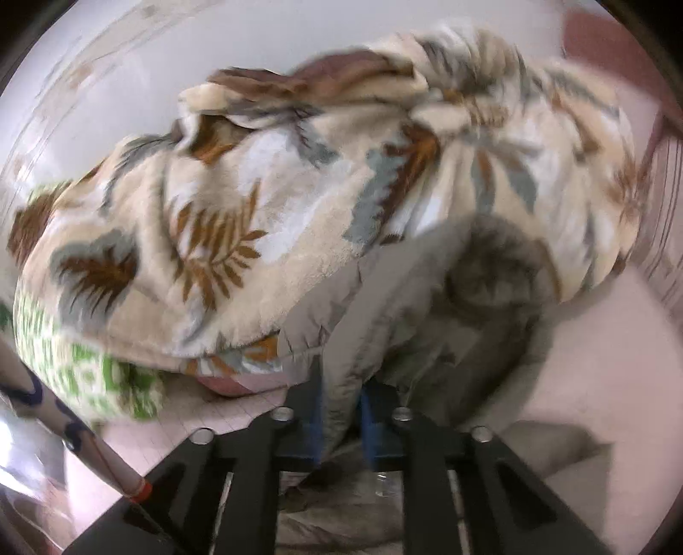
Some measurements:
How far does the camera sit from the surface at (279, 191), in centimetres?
23.2 centimetres
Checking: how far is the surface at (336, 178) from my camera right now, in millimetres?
220 millimetres
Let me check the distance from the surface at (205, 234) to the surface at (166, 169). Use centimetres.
11.4 centimetres
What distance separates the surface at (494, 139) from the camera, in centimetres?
22.8 centimetres
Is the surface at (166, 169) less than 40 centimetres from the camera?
Yes
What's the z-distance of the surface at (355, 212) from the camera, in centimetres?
21.7 centimetres
